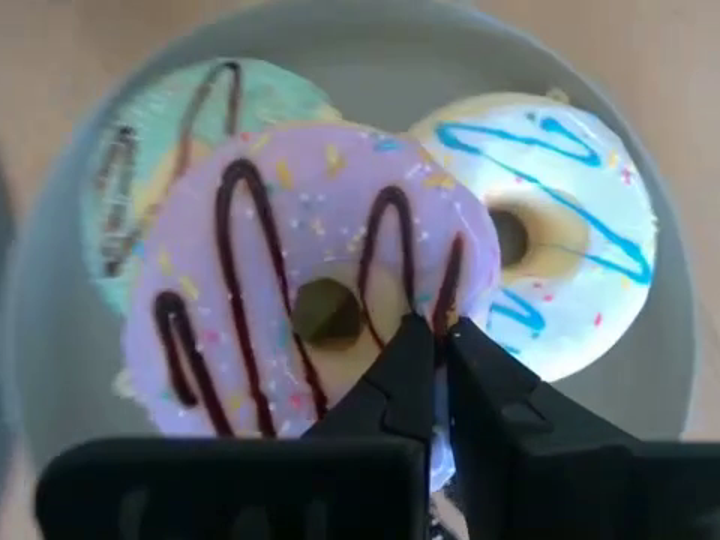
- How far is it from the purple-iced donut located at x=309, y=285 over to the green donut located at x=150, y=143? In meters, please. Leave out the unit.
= 0.059
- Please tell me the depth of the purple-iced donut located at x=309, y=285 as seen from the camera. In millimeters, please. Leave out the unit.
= 112
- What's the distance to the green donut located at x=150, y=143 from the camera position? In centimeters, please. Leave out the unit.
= 12.9
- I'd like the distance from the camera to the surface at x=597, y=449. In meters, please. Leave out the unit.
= 0.040
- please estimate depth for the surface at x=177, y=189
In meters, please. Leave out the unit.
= 0.113
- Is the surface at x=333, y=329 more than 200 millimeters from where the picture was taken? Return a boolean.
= False
